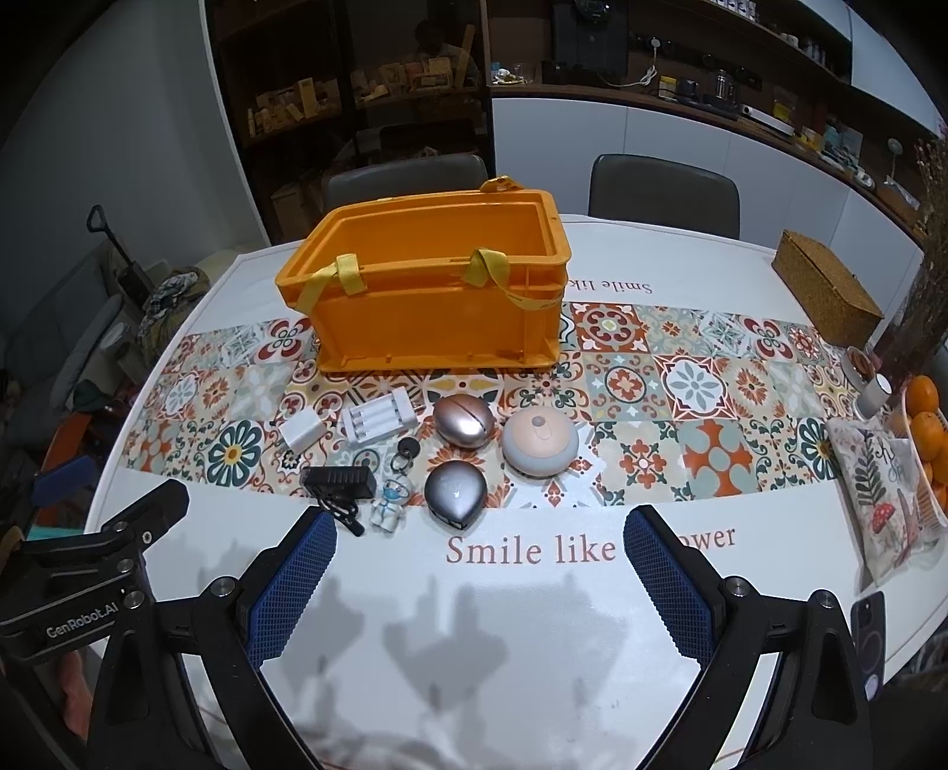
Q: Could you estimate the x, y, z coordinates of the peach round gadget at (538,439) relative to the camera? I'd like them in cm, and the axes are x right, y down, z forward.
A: (5.2, 2.8, 32.2)
